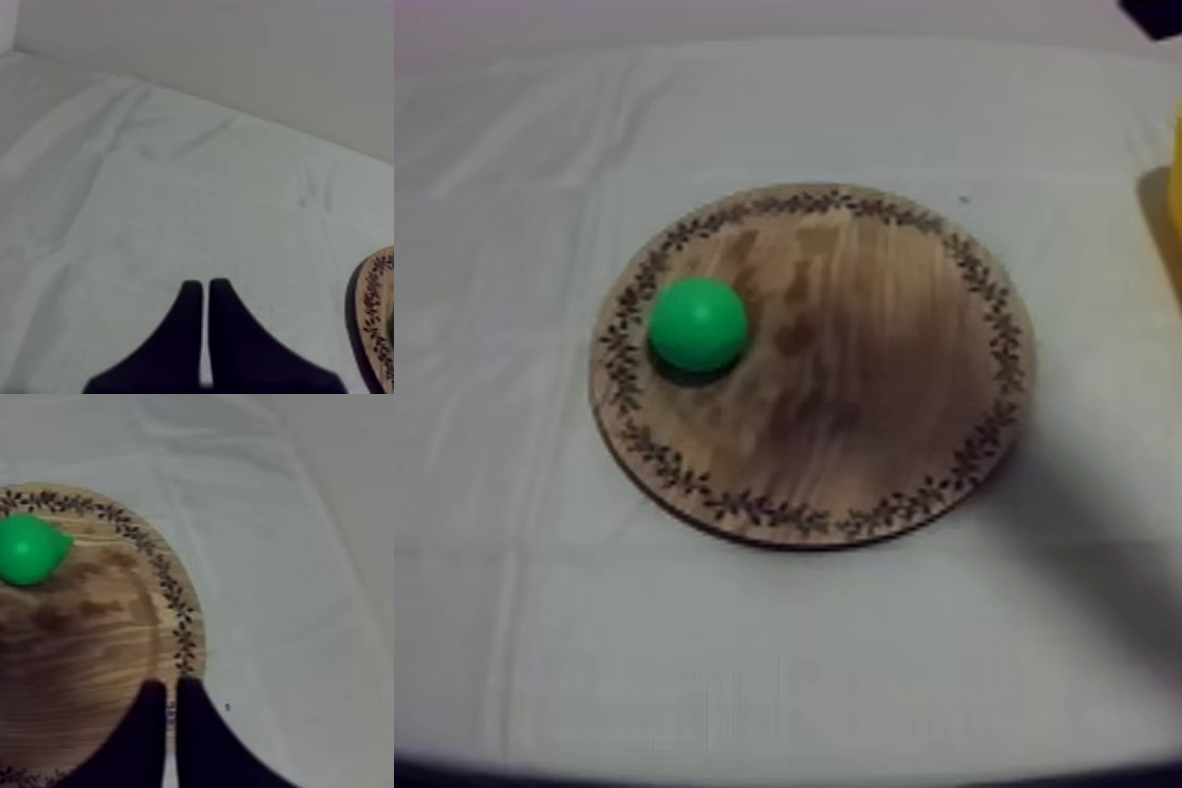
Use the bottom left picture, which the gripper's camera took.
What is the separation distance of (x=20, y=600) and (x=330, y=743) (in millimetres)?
373

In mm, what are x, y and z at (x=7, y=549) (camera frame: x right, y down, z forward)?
(-163, -36, 397)

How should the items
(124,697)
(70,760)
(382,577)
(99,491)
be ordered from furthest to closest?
(382,577) > (99,491) > (124,697) > (70,760)

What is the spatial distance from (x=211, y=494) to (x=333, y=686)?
0.880 ft

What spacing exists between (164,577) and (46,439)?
20.3 centimetres

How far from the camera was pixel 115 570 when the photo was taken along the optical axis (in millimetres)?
486

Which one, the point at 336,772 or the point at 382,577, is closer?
the point at 336,772

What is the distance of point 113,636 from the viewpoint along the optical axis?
464 millimetres

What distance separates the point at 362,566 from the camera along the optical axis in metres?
0.616

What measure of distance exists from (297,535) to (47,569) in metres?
0.314

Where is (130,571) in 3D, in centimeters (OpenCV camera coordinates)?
(-6.7, -2.0, 48.9)

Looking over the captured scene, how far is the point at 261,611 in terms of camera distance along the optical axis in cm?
54.0

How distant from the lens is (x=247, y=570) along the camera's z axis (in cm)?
54.9

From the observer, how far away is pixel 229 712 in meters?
0.490

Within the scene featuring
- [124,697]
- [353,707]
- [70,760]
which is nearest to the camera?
[70,760]

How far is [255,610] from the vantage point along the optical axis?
53.8 cm

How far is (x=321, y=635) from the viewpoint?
1.846 ft

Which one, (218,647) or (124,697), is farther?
(218,647)

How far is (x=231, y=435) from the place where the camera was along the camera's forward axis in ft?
1.974

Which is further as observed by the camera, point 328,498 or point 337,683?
point 328,498

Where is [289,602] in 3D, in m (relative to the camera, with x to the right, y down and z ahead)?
(0.108, 0.014, 0.558)

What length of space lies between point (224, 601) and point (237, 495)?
0.448ft

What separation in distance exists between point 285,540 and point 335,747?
0.255m
